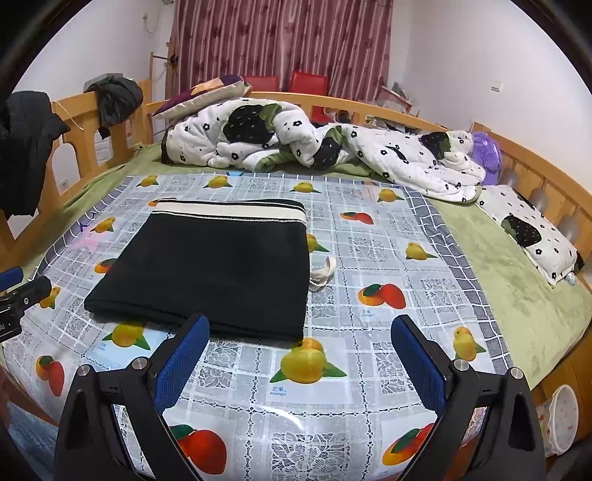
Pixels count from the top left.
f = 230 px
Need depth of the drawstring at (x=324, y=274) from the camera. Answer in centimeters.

About 35.0 centimetres.

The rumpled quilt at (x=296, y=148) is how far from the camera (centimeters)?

It's about 65.6 centimetres away.

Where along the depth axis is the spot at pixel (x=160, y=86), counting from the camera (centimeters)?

I'd estimate 163.0 centimetres.

